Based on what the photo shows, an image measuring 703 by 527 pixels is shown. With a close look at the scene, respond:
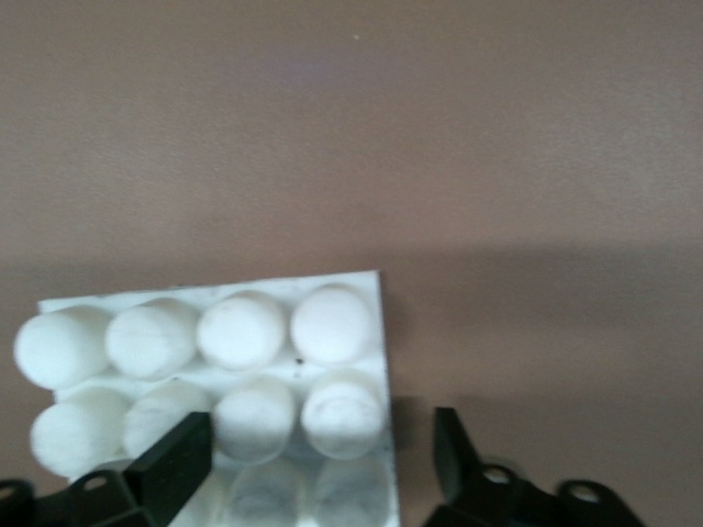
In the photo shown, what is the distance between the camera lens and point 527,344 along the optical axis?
0.157 m

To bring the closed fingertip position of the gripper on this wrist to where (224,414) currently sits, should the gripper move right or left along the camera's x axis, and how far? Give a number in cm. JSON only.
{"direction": "left", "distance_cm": 3.4}

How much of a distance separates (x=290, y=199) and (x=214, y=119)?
0.040m

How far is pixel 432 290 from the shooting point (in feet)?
0.516

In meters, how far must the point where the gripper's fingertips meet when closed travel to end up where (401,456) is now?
0.033

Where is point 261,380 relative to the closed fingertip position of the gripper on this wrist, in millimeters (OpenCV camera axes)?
(-23, -18, -9)

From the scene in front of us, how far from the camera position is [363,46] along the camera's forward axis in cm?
14.9

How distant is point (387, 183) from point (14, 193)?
14.1cm

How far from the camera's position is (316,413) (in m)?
0.143

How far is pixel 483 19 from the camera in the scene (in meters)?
0.147

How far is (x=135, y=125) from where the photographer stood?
0.510 ft

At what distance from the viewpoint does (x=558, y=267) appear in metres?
0.154

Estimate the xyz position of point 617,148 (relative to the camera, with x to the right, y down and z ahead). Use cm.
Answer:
(9.3, -4.1, 14.9)

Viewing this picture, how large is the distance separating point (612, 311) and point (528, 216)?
0.154 feet

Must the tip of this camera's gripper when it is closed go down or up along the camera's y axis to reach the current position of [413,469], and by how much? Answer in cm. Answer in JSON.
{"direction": "down", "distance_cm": 2.0}

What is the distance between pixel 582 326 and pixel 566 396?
27mm

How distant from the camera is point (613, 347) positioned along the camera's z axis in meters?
0.156

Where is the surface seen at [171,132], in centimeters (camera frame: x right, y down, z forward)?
(-6.7, -4.9, 15.5)

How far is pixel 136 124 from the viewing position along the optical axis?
155mm

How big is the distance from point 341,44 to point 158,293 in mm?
112

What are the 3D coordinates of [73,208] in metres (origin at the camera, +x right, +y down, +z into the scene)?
(-0.107, -0.022, 0.160)

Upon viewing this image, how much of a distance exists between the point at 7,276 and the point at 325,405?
134mm
